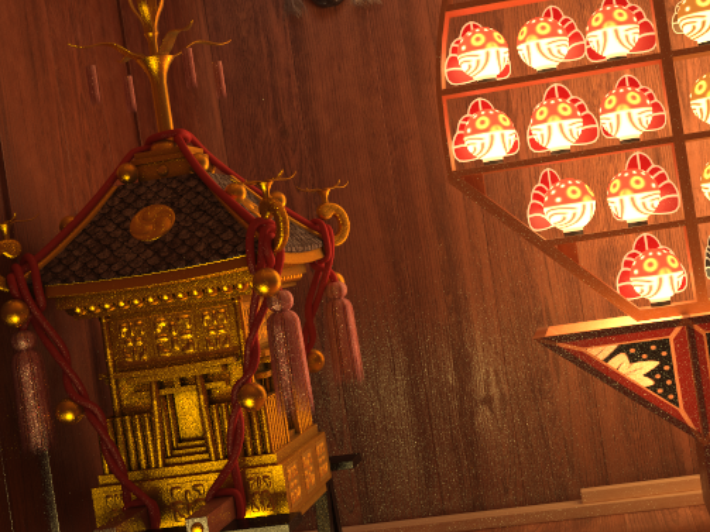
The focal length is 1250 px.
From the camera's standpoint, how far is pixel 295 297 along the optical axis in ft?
13.4

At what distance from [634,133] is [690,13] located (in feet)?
1.11

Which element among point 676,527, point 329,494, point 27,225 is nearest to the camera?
point 27,225

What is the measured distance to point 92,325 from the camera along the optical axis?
284 cm

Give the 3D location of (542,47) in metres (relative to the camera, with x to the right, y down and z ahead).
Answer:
(0.50, -0.58, 3.28)

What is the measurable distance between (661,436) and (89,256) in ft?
7.07

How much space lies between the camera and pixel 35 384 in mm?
2346

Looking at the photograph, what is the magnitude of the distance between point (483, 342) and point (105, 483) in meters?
1.79

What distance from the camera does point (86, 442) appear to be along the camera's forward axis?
272cm

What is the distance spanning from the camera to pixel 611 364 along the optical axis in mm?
3153

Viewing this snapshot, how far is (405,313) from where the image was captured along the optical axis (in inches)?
158

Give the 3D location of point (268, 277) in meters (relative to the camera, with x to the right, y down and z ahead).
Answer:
(-0.15, 0.02, 2.22)

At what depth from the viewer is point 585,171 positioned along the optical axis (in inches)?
153

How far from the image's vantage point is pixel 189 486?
7.81 feet

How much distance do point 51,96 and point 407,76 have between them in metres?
1.47

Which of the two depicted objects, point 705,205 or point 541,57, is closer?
point 541,57

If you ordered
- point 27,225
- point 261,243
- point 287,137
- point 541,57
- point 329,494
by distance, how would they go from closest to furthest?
point 261,243
point 27,225
point 329,494
point 541,57
point 287,137

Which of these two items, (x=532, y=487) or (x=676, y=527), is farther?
(x=532, y=487)

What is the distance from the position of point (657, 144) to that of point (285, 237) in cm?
138

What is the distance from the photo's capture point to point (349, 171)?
13.2ft

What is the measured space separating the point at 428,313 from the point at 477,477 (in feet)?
1.79

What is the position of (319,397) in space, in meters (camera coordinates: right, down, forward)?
(-0.11, 0.43, 4.07)

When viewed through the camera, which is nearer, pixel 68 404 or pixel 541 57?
pixel 68 404
